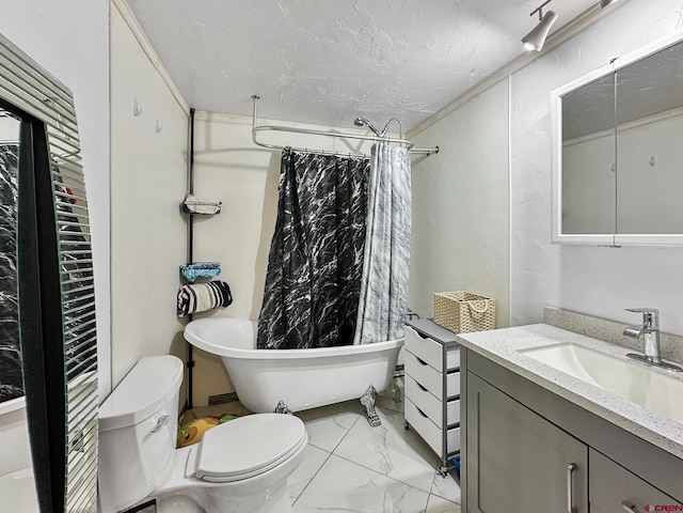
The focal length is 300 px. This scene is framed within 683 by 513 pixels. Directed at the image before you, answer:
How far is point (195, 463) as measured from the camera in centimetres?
120

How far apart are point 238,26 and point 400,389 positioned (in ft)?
8.57

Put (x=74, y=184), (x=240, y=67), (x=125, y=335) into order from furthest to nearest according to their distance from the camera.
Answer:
1. (x=240, y=67)
2. (x=125, y=335)
3. (x=74, y=184)

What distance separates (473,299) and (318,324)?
119 cm

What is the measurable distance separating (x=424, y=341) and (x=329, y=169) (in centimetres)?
150

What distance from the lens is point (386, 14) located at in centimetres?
131

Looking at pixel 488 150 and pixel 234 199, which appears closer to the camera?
pixel 488 150

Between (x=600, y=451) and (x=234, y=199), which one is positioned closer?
(x=600, y=451)

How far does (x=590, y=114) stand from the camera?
1277mm

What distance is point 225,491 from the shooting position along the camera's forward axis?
1.12 m

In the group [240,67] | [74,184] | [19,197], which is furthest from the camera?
[240,67]

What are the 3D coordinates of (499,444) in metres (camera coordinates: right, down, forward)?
(0.59, 0.69, 1.11)

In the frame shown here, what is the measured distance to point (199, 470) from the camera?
1.13 metres

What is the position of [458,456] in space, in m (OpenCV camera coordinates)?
(0.65, 1.11, 1.67)

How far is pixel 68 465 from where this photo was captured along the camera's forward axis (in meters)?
0.73

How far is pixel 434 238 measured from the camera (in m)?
2.44

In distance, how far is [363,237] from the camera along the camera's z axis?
8.20 ft

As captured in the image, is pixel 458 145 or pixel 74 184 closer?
pixel 74 184

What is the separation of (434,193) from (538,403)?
5.81 ft

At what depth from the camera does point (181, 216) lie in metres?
2.18

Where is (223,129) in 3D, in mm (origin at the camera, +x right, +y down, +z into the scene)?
(-944, -1013, 2395)

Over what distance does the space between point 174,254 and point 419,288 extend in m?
1.94

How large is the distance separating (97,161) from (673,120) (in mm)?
2041
